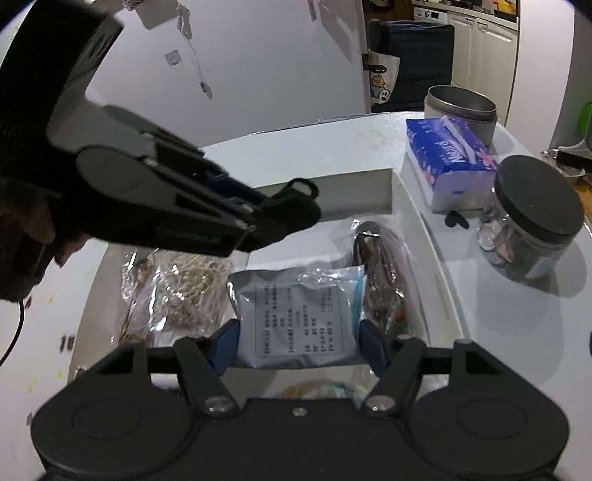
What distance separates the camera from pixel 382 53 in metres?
0.812

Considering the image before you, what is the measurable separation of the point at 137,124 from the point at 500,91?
2.040 metres

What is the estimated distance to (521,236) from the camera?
0.556 ft

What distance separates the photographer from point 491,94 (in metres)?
1.325

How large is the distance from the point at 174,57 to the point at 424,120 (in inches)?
37.21

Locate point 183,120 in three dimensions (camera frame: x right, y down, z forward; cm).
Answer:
(-48.0, -55.4, 94.3)

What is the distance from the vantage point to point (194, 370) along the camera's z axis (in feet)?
0.224

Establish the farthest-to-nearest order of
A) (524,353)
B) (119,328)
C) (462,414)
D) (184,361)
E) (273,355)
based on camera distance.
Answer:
(119,328) → (524,353) → (273,355) → (184,361) → (462,414)

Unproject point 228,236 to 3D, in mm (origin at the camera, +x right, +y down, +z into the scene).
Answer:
(-32, -9, 116)

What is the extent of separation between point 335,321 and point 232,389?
120 millimetres

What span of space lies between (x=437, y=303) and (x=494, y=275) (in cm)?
9.1

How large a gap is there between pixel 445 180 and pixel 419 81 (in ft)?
3.247

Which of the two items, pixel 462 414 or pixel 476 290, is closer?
pixel 462 414

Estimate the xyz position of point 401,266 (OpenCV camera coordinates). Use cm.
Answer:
(8.3, 0.8, 21.8)

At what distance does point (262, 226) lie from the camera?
16.0 cm

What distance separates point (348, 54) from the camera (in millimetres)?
782

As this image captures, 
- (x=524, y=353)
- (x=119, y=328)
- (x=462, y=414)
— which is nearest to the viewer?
(x=462, y=414)

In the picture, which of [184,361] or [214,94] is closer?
[184,361]

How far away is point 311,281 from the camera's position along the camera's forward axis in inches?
5.60

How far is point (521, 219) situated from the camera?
0.160m

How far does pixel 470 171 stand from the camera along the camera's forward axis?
0.219m

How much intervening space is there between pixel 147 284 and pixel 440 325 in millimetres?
273

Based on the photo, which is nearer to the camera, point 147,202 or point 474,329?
point 147,202
